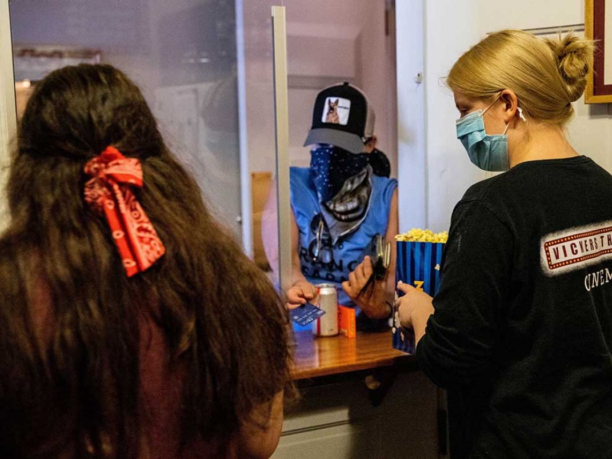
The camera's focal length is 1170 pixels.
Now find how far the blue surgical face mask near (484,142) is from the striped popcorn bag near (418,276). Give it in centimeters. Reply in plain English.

Between the striped popcorn bag near (418,276) and the blue surgical face mask near (484,142), the distance is 37.0 cm.

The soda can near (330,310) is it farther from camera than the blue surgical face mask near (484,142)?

Yes.

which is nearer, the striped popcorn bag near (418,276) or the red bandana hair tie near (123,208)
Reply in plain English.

Checking the striped popcorn bag near (418,276) against the red bandana hair tie near (123,208), the one with less depth is the red bandana hair tie.

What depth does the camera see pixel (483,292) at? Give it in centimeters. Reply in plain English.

From the viewpoint of this photo, pixel (483,292) is 195.4 cm away.

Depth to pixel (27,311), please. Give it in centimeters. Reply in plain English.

The estimated depth of pixel (27,311) from the camera is 155.8 cm.

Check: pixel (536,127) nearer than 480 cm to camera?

Yes.

